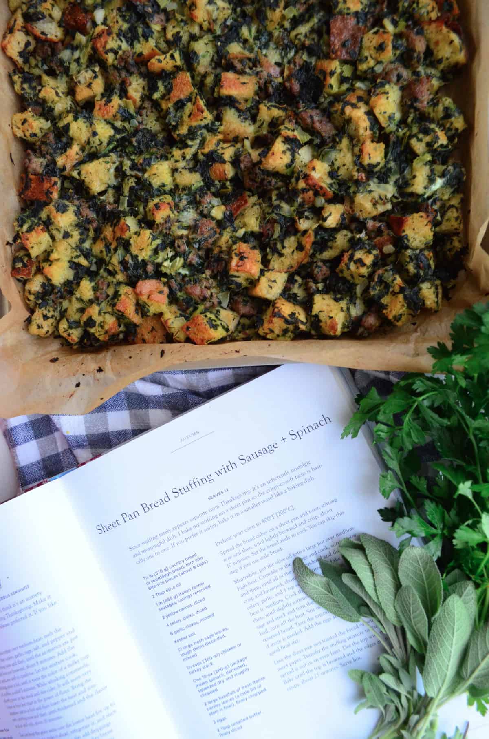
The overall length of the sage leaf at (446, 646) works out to 7 centimeters.
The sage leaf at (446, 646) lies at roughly 48 centimeters from the camera.
